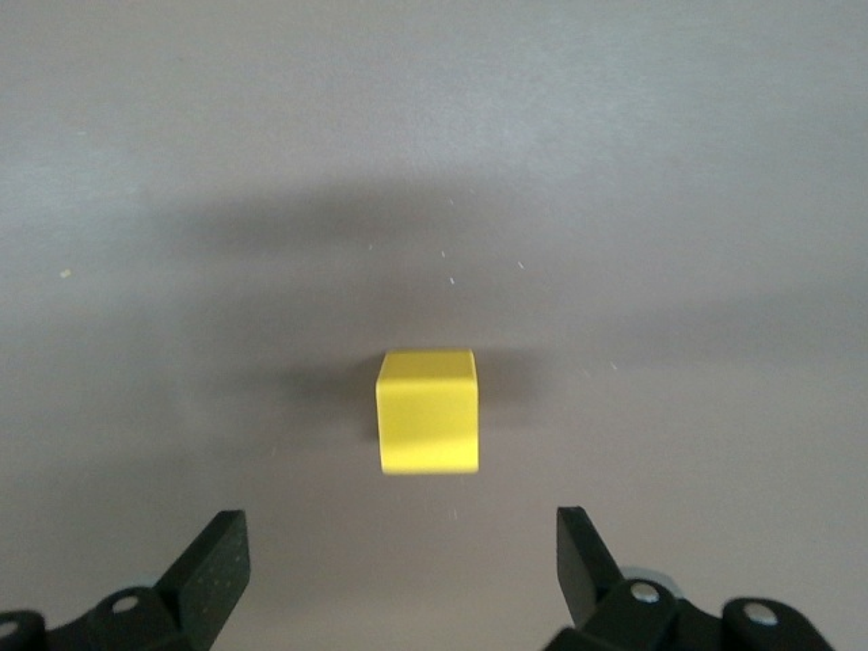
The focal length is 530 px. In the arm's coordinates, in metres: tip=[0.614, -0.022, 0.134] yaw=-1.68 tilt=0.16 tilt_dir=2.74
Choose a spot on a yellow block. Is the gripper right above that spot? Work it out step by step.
Yellow block: at (426, 387)
Where the gripper would land: (422, 398)
Error right in the picture: about 0.002 m
Error up in the picture: about 0.005 m
Picture right, in the arm's axes = (cos(yaw), sin(yaw)) = (cos(-1.68), sin(-1.68)) = (-0.109, -0.994)
Picture up, in the arm's axes = (-sin(yaw), cos(yaw)) = (0.994, -0.109)
Move = error right * picture right + error up * picture up = 0.002 * (-0.109, -0.994) + 0.005 * (0.994, -0.109) = (0.005, -0.003) m
New position = tip + move = (0.614, -0.022) + (0.005, -0.003) = (0.619, -0.025) m
Length of the move = sqrt(0.005^2 + (-0.003)^2) = 0.006 m
Lined up (within 0.02 m)? 0.006 < 0.02, so yes
